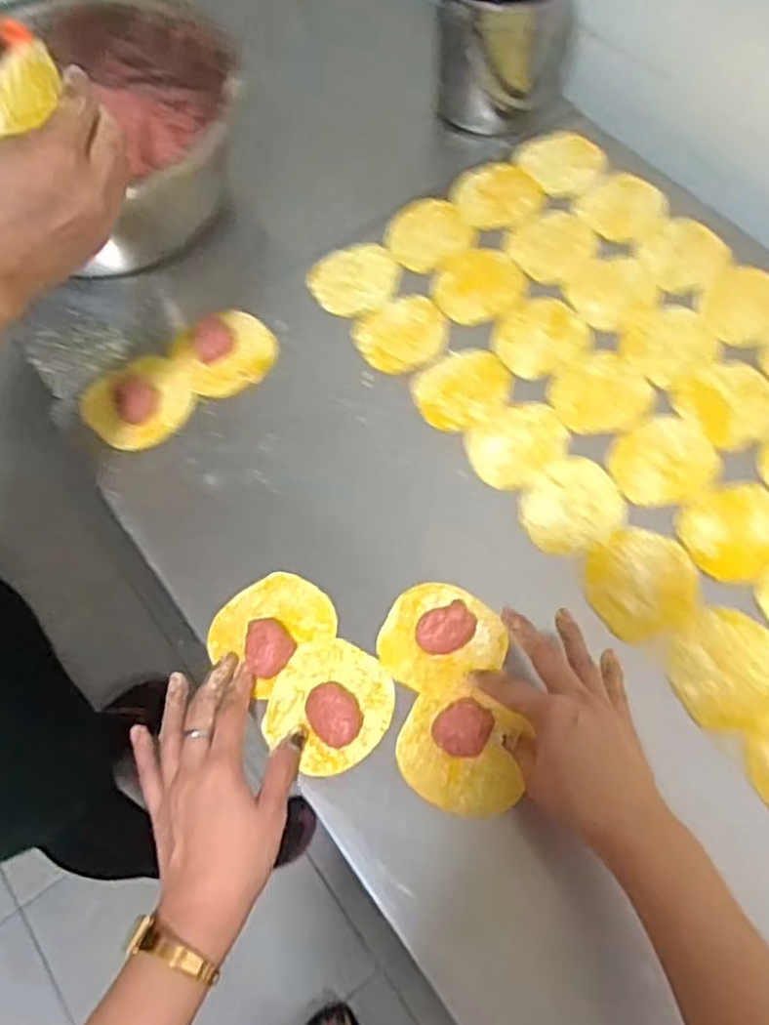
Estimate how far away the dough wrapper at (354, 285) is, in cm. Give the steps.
Opposite edges: (317, 303), (397, 263)
Physical span ≈ 8.1 cm
Span in pixels = √((397 - 317)² + (303 - 263)²) = 89 px
Focal length ≈ 760 px
Depth = focal length · physical span / span in pixels = 760 · 8.1 / 89 = 69.2 cm
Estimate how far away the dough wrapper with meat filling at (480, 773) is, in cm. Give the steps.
Opposite edges: (395, 759), (515, 760)
Physical span ≈ 7.7 cm
Span in pixels = √((515 - 395)² + (760 - 759)²) = 120 px
Depth = focal length · physical span / span in pixels = 760 · 7.7 / 120 = 48.8 cm
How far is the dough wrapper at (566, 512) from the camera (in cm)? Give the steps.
Opposite edges: (527, 534), (615, 484)
Physical span ≈ 7.8 cm
Span in pixels = √((615 - 527)² + (534 - 484)²) = 101 px
Depth = focal length · physical span / span in pixels = 760 · 7.8 / 101 = 58.7 cm
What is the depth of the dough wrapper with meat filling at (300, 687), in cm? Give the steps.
Opposite edges: (379, 662), (300, 772)
Physical span ≈ 8.9 cm
Span in pixels = √((379 - 300)² + (772 - 662)²) = 135 px
Depth = focal length · physical span / span in pixels = 760 · 8.9 / 135 = 50.1 cm
